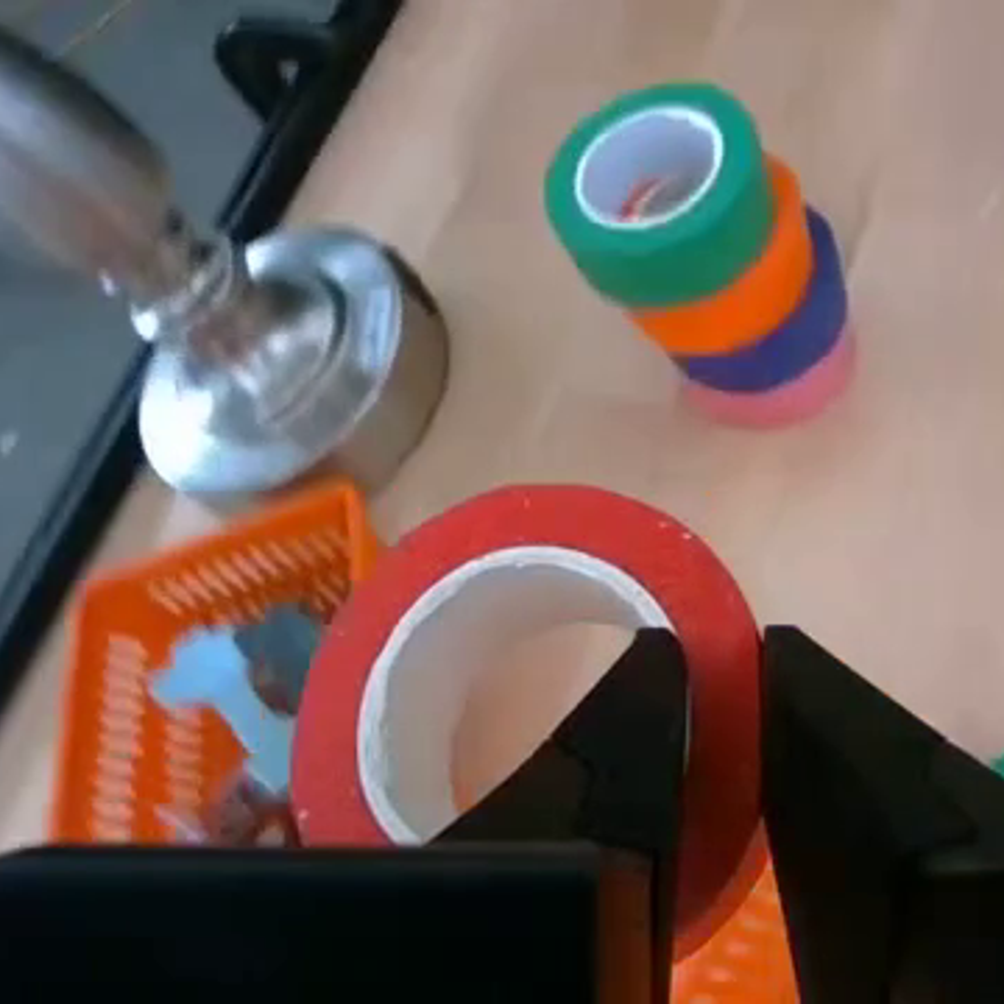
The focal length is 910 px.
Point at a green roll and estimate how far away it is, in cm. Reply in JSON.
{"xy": [656, 171], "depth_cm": 24.4}
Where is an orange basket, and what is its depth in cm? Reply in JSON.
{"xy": [149, 757], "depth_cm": 29.6}
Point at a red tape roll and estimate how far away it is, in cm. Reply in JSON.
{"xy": [545, 556], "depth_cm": 11.0}
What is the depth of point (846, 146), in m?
0.348
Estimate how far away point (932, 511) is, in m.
0.277
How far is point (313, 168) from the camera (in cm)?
45.2
